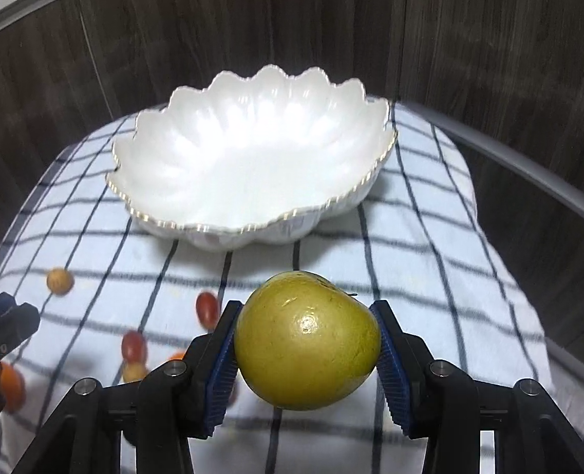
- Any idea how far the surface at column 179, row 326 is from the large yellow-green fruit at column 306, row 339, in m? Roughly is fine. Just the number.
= 0.17
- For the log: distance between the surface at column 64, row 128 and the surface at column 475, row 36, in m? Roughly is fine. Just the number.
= 0.77
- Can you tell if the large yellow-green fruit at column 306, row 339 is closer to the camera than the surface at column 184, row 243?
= Yes
